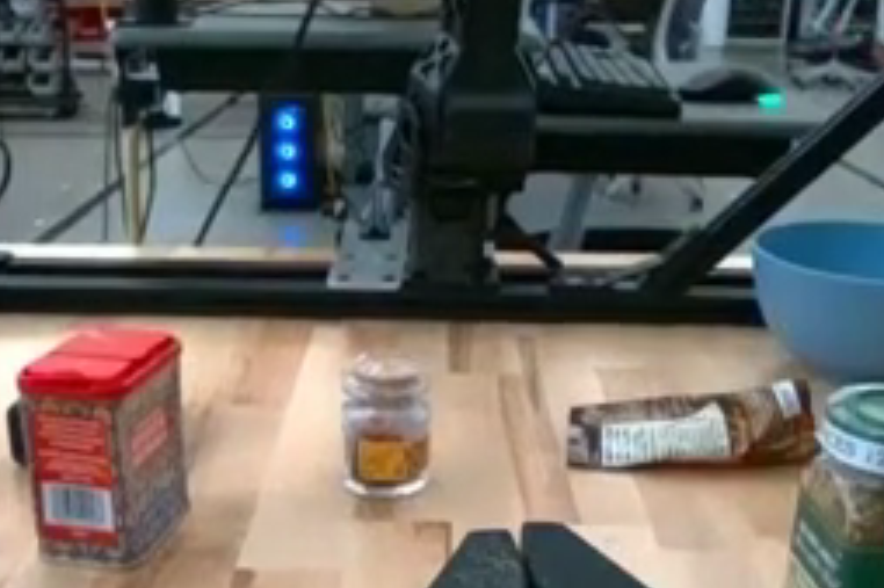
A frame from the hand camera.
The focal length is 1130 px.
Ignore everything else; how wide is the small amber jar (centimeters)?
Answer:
4 cm.
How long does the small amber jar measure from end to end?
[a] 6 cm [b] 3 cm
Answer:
a
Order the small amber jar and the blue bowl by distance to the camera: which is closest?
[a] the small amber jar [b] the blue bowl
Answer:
a
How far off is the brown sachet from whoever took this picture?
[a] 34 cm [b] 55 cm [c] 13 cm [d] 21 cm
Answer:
b
